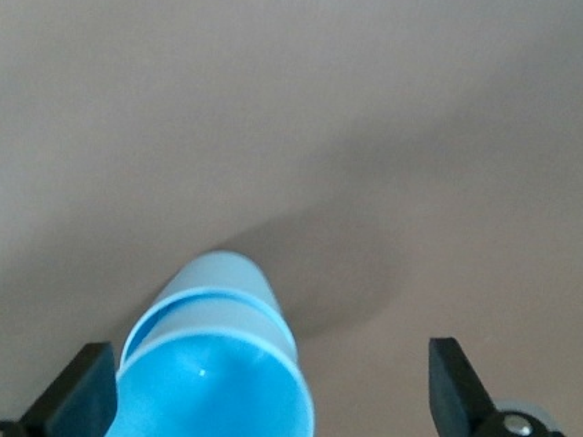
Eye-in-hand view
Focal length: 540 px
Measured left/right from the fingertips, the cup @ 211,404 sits four centimetres left.
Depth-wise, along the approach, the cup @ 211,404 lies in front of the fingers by nine centimetres.
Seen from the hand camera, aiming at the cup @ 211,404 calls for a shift down.
